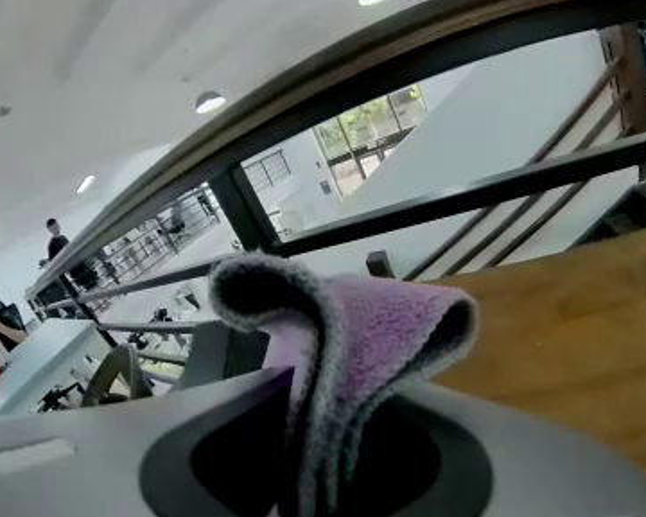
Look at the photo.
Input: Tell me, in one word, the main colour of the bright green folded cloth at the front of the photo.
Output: Purple
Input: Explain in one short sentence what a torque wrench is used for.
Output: A torque wrench is used to tighten a bolt or nut to a specific torque.
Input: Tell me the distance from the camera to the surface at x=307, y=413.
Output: 8.1 centimeters, roughly.
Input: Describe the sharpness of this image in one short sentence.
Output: The image is rather soft, with the background details looking smudged.
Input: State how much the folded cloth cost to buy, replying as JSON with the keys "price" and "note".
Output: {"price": null, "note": "The price can't be told from the photo."}
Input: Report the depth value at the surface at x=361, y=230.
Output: Maybe 43.8 centimeters.
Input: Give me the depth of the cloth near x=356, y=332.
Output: Somewhere near 8.2 centimeters.
